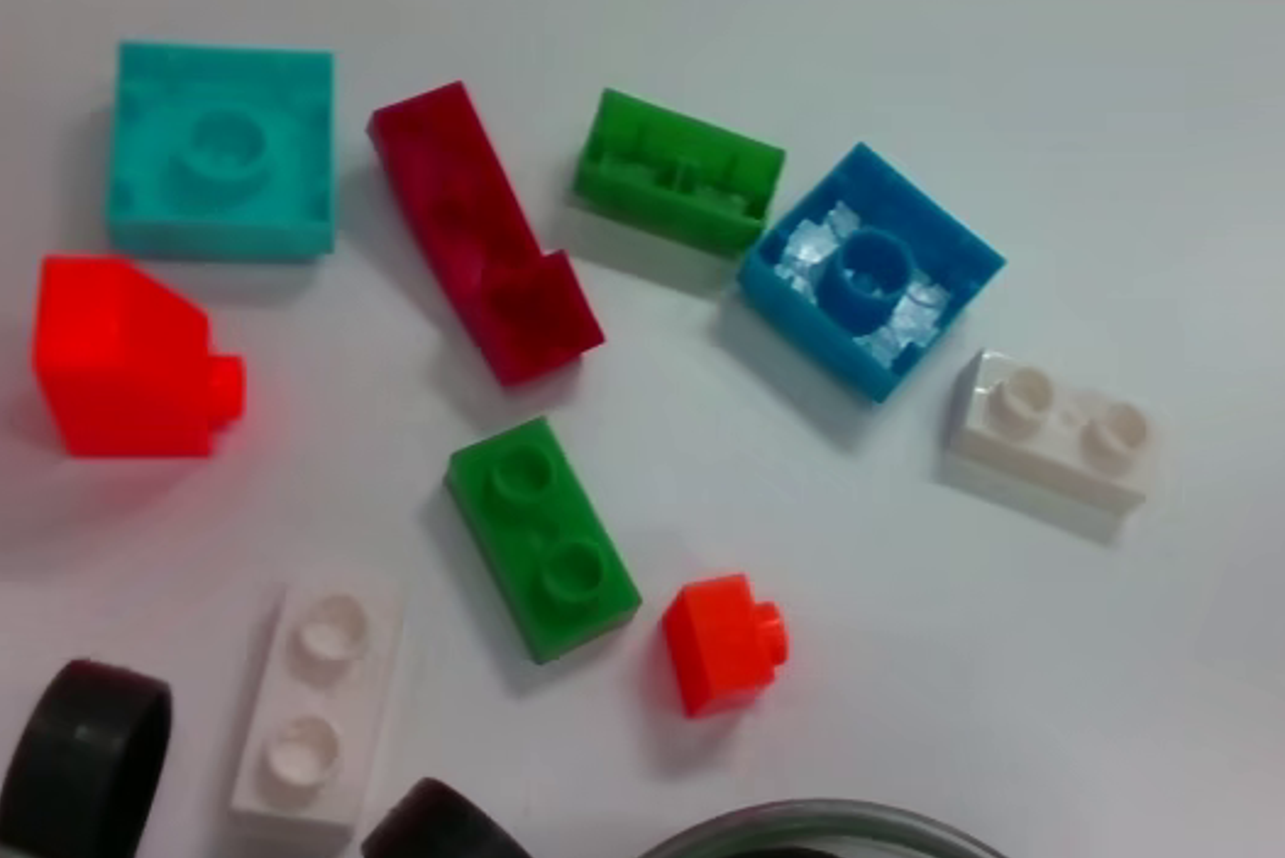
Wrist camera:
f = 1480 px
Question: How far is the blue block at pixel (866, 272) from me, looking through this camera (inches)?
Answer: 9.5 inches

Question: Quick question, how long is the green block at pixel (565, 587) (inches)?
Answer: 1.2 inches

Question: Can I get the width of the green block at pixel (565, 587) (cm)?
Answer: 1.6 centimeters

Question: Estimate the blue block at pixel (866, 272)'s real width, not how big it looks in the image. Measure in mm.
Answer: 31 millimeters

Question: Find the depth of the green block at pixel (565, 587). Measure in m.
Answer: 0.205 meters

